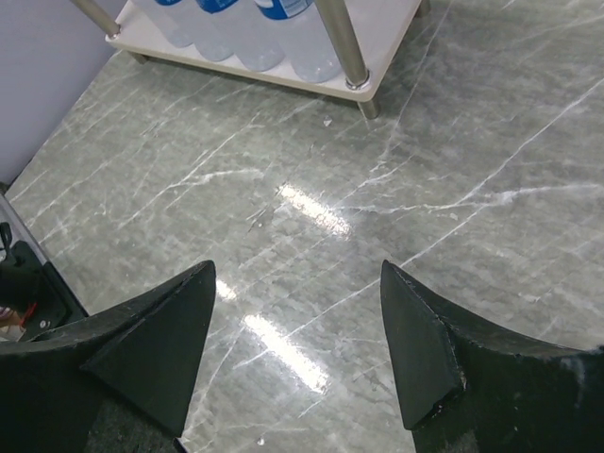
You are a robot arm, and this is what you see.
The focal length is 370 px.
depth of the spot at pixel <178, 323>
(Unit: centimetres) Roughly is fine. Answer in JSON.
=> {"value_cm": 11}
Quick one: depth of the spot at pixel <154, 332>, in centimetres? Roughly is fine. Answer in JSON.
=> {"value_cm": 9}
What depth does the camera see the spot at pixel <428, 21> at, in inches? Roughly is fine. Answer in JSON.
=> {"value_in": 19}
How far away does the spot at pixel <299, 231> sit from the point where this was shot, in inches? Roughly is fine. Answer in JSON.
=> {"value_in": 18}
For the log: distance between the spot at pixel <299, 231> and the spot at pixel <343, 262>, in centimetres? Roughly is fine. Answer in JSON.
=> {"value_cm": 7}
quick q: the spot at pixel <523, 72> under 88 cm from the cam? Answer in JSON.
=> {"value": true}
